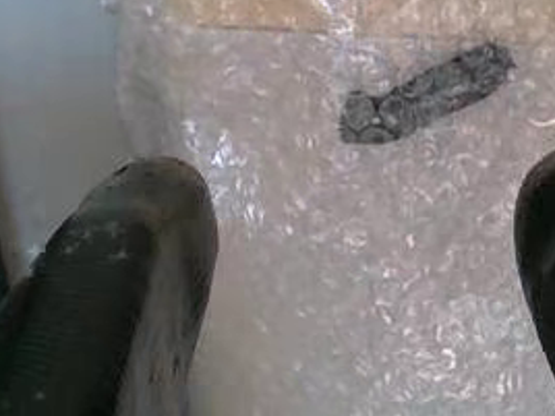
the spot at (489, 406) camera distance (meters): 0.303
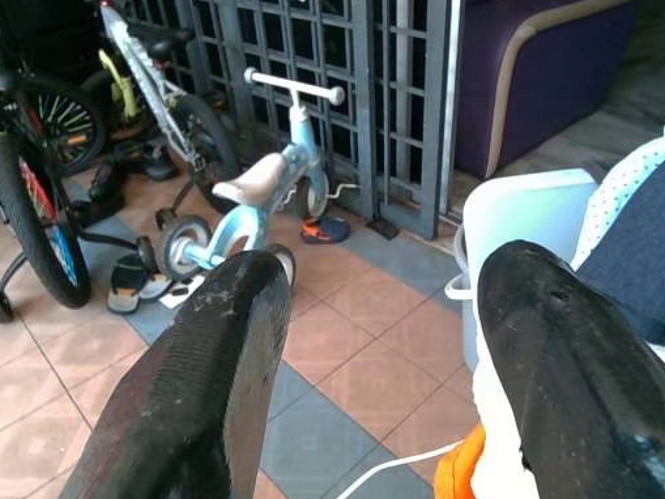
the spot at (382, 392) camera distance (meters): 1.080
